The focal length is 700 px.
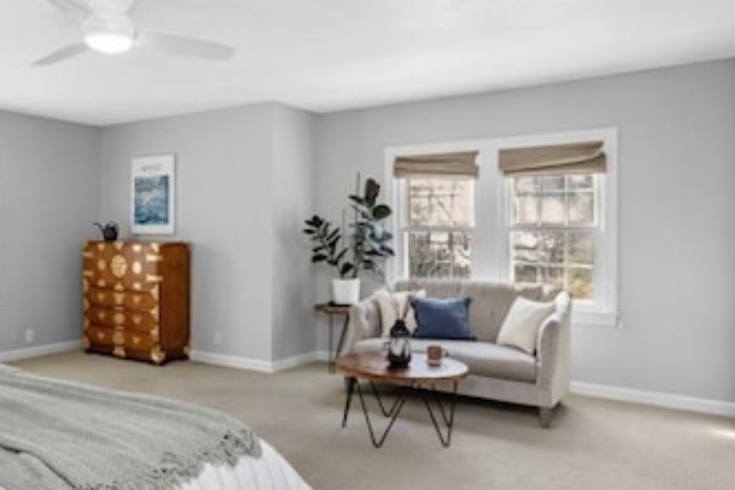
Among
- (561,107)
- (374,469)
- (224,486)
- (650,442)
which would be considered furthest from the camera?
(561,107)

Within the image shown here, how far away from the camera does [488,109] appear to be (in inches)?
242

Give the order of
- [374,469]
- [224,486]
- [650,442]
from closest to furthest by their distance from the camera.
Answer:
[224,486]
[374,469]
[650,442]

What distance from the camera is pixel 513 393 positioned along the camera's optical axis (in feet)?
16.3

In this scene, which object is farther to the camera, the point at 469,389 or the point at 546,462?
the point at 469,389

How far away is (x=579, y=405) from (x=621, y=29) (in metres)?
2.65

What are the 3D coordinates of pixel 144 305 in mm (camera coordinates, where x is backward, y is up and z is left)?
(-6301, -572, 2090)

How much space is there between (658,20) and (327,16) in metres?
1.88

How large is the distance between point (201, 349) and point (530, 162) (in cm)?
341

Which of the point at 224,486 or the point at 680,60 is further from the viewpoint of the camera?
the point at 680,60

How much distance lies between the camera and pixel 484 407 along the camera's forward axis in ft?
17.4

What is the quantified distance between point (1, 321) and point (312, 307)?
300 cm

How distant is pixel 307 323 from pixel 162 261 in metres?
1.54

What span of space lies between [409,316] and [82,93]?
3228 millimetres

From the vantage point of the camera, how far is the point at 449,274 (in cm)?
644

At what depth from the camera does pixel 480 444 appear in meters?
4.39

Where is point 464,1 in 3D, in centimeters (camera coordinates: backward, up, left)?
(-372, 125, -47)

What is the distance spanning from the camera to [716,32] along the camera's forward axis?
15.1 ft

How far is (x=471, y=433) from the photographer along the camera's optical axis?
182 inches

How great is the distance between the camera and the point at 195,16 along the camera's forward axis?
3.63 metres

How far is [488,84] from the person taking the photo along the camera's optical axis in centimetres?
586

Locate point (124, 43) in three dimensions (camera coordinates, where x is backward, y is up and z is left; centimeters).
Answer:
(-315, 96, 115)

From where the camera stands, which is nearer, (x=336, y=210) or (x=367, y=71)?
(x=367, y=71)
